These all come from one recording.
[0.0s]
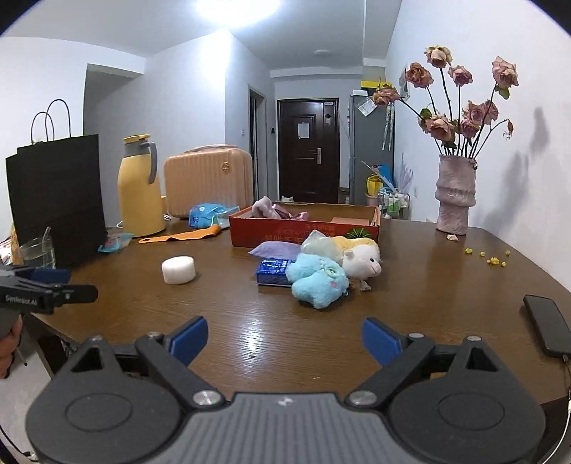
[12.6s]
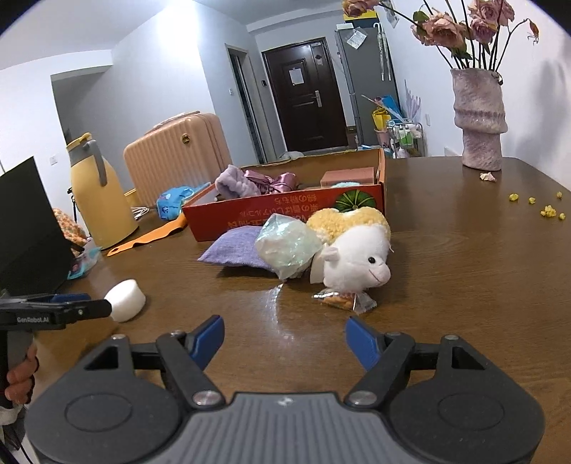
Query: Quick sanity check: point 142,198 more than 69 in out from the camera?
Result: No
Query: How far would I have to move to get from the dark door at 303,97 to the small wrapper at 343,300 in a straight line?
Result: 191.4 in
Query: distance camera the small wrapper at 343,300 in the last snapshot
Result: 9.5 in
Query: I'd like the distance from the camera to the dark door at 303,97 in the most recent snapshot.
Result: 162.3 in
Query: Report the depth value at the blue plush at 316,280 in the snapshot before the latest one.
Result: 14.3 in
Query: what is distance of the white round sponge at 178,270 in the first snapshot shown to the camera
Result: 16.9 in
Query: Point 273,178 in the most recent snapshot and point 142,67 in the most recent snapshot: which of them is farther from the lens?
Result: Point 142,67 in the most recent snapshot
